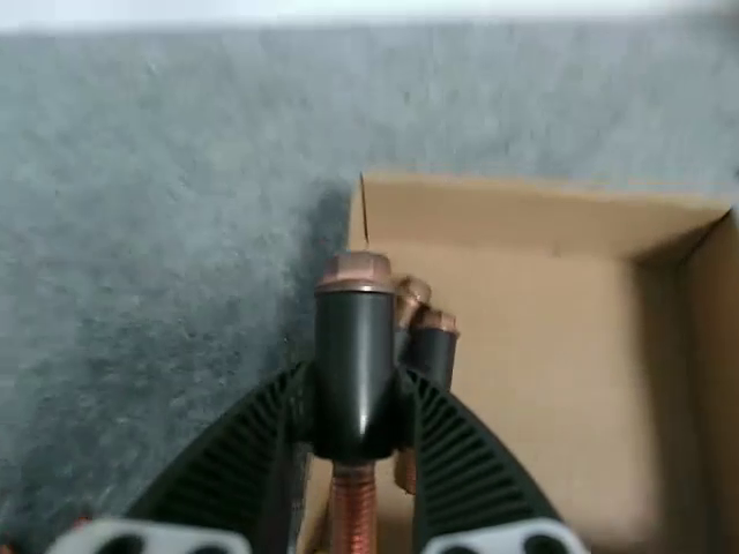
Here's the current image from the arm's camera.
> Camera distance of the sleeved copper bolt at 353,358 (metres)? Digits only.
0.120
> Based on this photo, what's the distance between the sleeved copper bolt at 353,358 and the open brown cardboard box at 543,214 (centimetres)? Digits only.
13.9
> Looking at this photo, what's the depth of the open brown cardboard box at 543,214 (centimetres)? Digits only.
22.7
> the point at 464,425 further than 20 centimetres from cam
no
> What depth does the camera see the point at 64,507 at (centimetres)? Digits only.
20.8
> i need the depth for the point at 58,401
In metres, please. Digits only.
0.228
